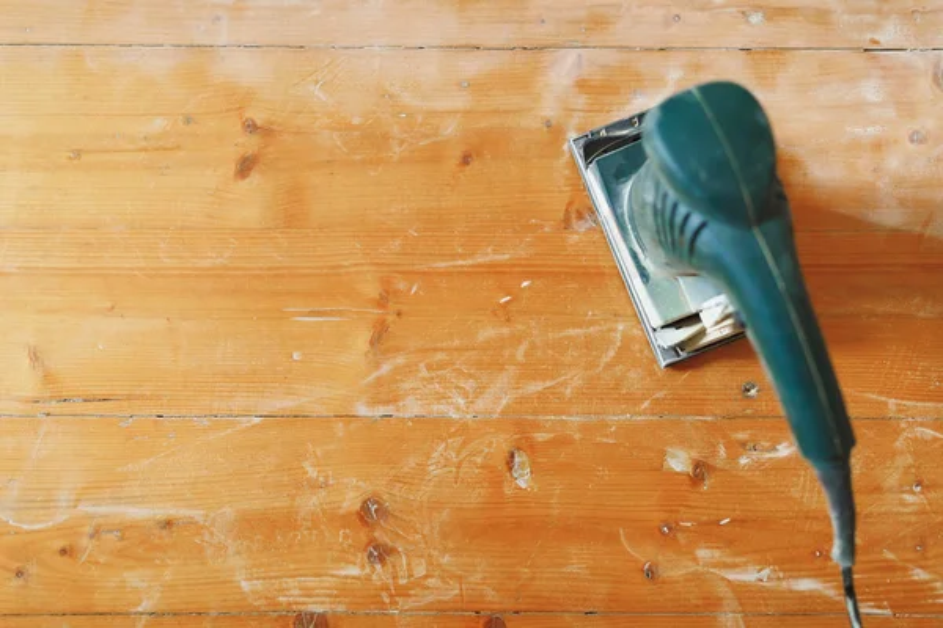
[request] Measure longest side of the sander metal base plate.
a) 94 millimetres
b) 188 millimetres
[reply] b)
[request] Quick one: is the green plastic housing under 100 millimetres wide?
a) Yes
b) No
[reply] a)
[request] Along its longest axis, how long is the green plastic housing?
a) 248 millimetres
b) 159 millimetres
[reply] a)
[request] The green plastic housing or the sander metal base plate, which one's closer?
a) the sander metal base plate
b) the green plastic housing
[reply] b)
